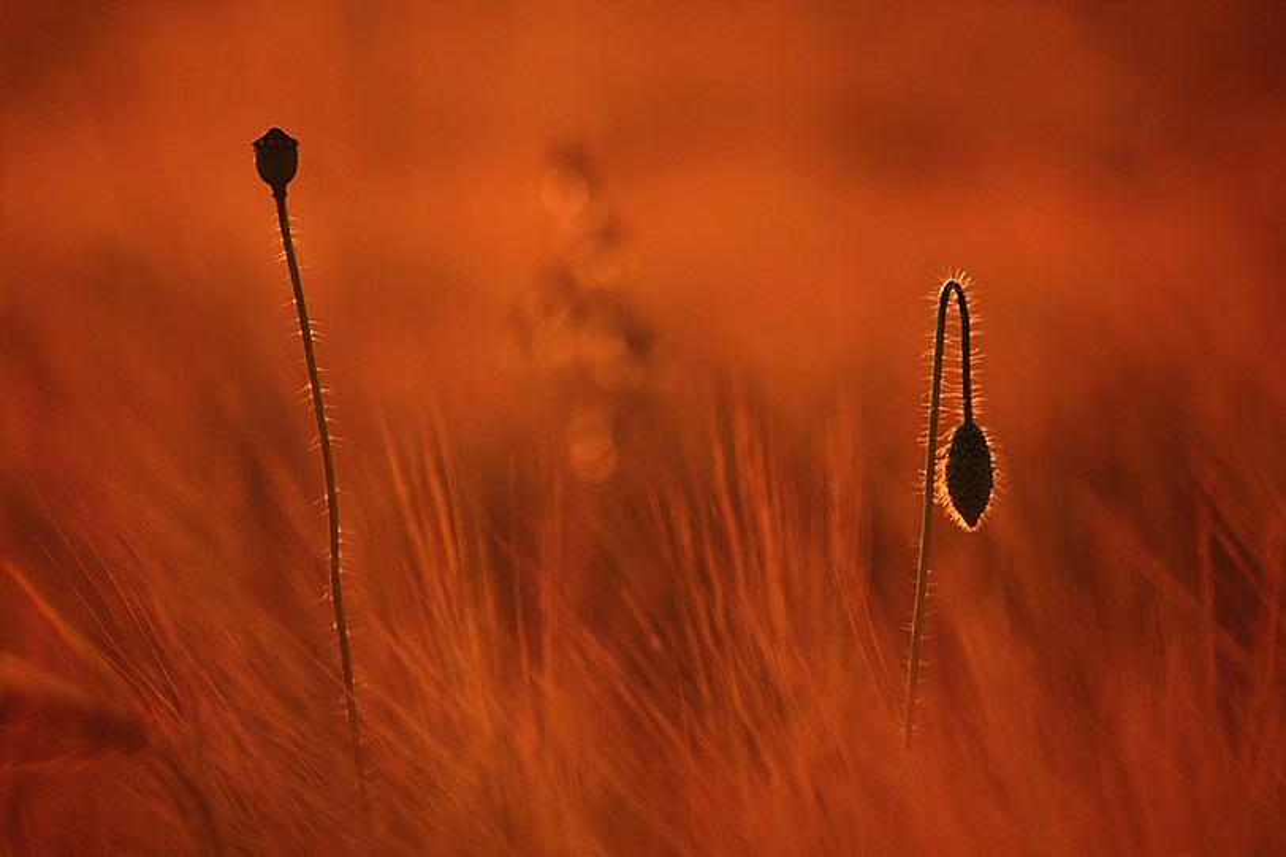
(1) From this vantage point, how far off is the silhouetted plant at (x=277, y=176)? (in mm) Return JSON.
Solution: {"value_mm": 426}
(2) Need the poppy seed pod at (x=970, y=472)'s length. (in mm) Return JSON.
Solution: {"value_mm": 21}
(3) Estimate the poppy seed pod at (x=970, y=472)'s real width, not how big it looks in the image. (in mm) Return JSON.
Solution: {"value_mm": 8}
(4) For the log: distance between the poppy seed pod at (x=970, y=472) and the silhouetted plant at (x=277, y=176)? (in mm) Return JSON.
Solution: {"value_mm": 142}
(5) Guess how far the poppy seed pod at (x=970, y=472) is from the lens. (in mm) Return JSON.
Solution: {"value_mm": 456}
